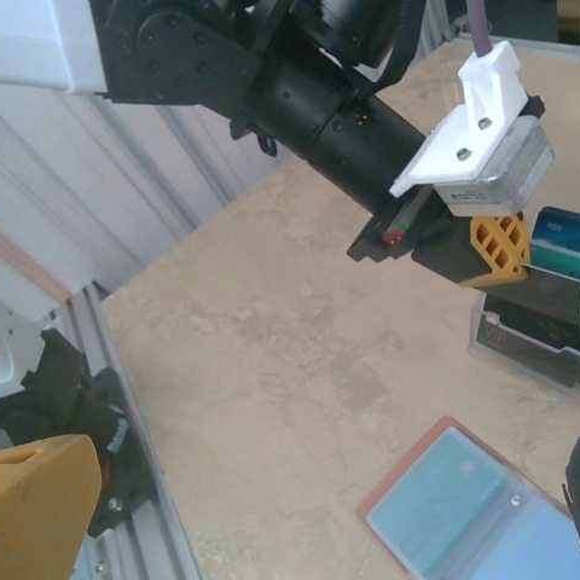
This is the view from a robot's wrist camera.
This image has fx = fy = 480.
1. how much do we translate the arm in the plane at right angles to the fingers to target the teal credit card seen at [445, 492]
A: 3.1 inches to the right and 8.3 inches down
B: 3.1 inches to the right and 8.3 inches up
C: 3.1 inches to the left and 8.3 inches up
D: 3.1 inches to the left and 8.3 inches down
A: 3.1 inches to the right and 8.3 inches down
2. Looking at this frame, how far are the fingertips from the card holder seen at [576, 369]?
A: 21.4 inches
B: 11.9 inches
B: 11.9 inches
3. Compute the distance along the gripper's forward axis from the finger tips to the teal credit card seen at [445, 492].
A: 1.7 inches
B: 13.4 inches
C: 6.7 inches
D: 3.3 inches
C: 6.7 inches
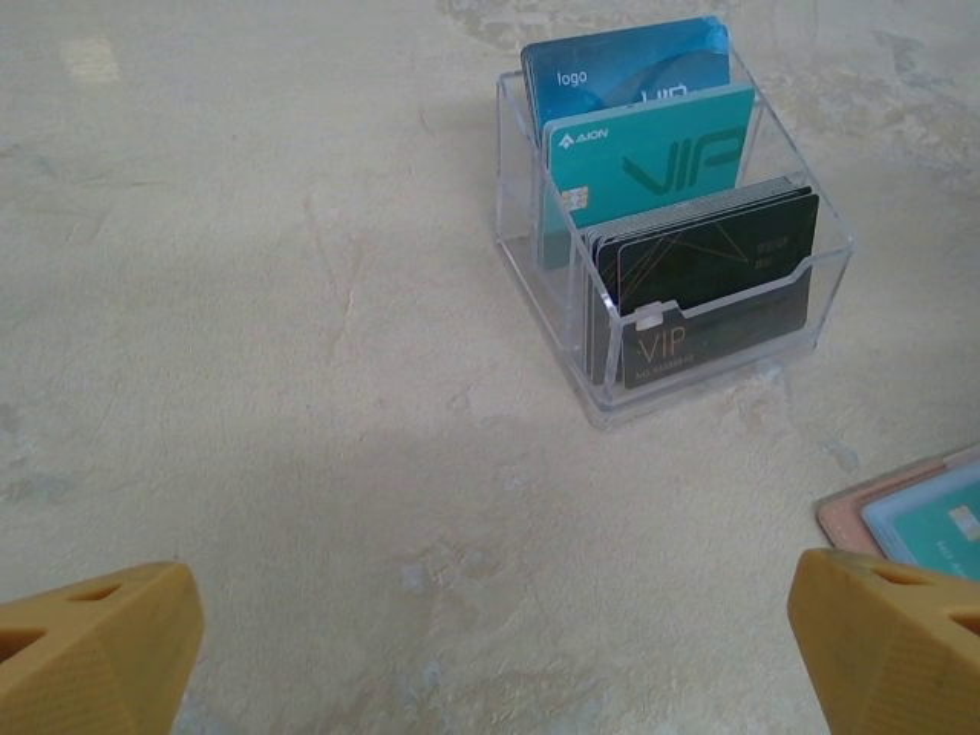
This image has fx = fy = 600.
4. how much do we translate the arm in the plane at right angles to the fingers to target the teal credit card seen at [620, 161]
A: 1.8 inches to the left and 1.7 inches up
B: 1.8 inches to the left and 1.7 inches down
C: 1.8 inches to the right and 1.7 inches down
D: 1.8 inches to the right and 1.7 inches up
D: 1.8 inches to the right and 1.7 inches up
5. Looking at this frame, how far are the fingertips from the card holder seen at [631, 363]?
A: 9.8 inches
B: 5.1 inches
B: 5.1 inches
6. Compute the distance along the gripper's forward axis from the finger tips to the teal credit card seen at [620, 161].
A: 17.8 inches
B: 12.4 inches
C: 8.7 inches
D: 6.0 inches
D: 6.0 inches
